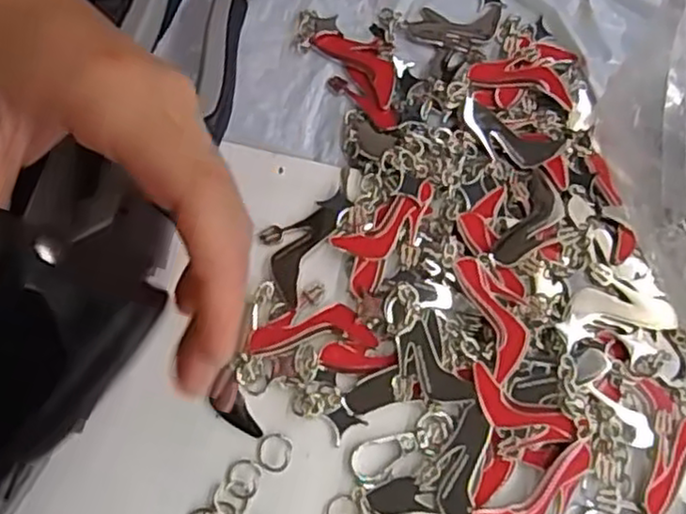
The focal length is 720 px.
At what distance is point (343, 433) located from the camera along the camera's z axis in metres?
0.27

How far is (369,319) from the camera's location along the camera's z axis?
27.3 centimetres

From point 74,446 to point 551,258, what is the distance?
0.19 metres

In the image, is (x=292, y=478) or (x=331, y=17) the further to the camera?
(x=331, y=17)

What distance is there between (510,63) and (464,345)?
0.12 m

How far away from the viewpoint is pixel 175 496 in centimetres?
25.7

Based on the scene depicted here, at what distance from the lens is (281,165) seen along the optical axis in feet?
0.96

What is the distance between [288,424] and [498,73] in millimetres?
169

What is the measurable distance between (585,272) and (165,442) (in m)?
0.17

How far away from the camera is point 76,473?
0.834 ft

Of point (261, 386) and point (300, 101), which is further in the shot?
point (300, 101)

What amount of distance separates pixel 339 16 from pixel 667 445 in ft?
0.71

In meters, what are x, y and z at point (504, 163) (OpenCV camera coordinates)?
(0.067, -0.040, 0.294)

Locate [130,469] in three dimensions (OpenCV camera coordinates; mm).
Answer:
(-73, 71, 257)

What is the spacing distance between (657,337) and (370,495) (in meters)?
0.12

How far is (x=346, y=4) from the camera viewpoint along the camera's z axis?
0.32 metres

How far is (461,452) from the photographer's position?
0.866 ft

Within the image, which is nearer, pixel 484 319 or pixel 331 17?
pixel 484 319

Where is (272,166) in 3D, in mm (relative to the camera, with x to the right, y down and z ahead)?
(-29, -38, 291)

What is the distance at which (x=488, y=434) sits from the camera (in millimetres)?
266

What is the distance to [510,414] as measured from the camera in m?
0.27
